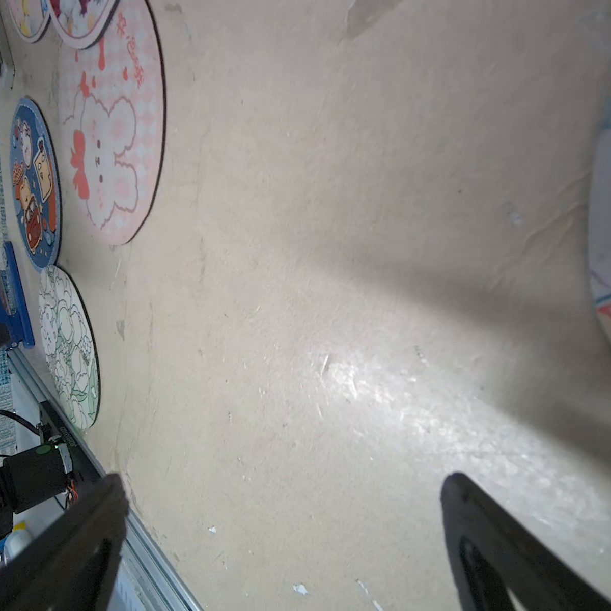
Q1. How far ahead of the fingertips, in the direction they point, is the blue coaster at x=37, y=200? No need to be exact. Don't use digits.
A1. thirteen inches

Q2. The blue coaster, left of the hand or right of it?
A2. left

